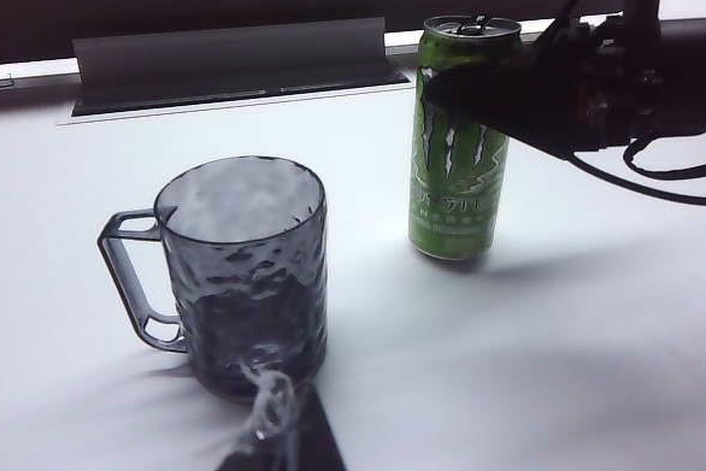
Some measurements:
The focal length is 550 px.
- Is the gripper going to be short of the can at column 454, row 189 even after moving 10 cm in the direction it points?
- Yes.
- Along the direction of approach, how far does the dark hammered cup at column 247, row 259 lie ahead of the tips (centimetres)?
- About 11.5 cm.
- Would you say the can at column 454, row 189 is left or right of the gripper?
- Right.
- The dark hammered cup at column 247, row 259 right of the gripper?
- No.
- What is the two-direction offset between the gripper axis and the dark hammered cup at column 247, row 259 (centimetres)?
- 3.2 cm to the left / 5.6 cm down.
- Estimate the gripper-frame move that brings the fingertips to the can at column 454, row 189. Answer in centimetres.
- 7.2 cm to the right / 8.1 cm down / 21.8 cm forward.
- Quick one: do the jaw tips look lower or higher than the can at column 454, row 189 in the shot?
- Lower.
